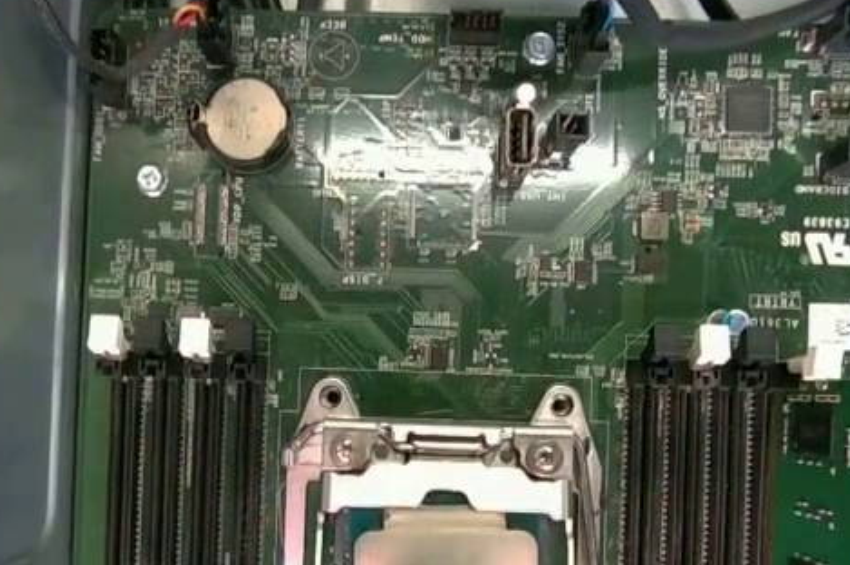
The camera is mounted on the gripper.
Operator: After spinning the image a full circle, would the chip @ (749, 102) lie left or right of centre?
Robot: right
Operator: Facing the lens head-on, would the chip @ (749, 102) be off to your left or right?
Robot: left
